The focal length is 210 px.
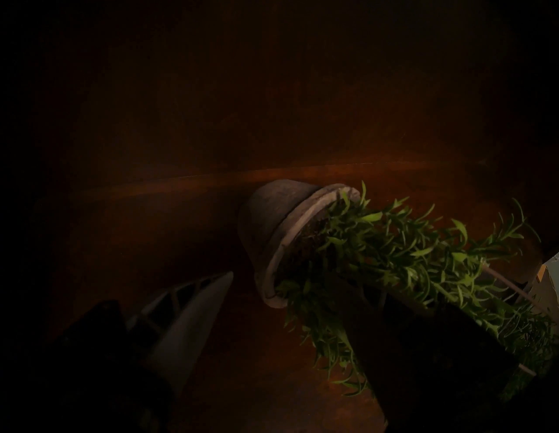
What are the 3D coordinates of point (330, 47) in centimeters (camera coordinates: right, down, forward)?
(4.3, -13.9, 15.9)

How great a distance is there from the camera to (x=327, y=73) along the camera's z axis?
0.178 meters

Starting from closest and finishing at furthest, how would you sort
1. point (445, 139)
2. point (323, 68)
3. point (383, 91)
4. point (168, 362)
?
point (168, 362)
point (323, 68)
point (383, 91)
point (445, 139)

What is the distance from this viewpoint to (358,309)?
78mm

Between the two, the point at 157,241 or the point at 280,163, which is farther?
the point at 280,163

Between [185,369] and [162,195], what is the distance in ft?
0.586

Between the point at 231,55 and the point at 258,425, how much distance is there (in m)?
0.263

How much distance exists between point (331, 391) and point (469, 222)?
0.332 m

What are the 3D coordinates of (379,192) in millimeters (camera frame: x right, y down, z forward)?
(138, -32, 284)

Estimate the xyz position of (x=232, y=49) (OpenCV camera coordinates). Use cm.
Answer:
(-3.3, -12.1, 14.0)

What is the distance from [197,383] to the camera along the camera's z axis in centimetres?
12.8

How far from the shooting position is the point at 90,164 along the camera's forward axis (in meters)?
0.171

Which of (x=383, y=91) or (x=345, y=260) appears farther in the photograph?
(x=383, y=91)

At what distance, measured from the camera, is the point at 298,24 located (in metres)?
0.137

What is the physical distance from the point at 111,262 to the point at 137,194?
0.242ft

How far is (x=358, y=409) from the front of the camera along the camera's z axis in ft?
0.445

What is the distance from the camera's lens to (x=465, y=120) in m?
0.294

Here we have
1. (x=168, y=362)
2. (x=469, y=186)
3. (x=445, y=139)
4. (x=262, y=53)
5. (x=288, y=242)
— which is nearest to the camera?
(x=168, y=362)

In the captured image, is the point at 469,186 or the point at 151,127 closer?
the point at 151,127

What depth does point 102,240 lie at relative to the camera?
0.169 metres

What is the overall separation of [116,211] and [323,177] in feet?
0.774

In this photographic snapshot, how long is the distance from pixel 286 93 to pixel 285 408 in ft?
0.826

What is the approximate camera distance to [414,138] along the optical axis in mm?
297
